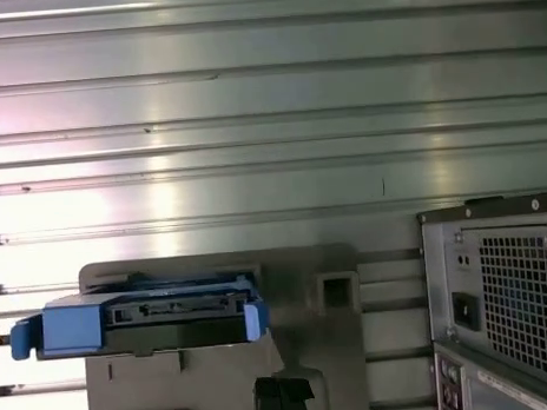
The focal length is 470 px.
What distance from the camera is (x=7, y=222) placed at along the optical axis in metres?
0.361

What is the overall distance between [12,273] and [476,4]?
440mm

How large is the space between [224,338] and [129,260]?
17.4 centimetres

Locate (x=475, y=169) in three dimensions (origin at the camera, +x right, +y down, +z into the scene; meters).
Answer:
(0.165, -0.029, 0.390)

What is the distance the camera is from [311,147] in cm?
38.3

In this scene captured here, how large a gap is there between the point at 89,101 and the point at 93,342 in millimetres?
232

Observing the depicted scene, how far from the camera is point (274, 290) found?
366 millimetres

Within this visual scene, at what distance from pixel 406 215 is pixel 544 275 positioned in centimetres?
13.8

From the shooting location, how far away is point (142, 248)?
0.367 meters

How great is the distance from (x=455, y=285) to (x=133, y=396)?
259 mm

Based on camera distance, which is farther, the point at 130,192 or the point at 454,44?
the point at 454,44

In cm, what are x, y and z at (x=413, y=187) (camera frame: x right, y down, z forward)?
(11.3, -1.4, 38.5)

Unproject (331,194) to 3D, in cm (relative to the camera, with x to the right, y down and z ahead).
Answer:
(4.7, -0.8, 38.1)

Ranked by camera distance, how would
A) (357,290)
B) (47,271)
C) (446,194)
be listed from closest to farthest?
(357,290), (47,271), (446,194)

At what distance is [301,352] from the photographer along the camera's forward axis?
1.193ft

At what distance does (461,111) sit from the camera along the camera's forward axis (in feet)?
1.291

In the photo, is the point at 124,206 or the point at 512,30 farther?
the point at 512,30

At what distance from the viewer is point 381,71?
391 millimetres

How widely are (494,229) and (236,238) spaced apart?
18.4cm

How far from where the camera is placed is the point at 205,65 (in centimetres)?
38.1

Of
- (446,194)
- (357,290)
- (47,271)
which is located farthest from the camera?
(446,194)

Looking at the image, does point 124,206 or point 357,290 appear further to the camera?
point 124,206

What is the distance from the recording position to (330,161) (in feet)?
1.256
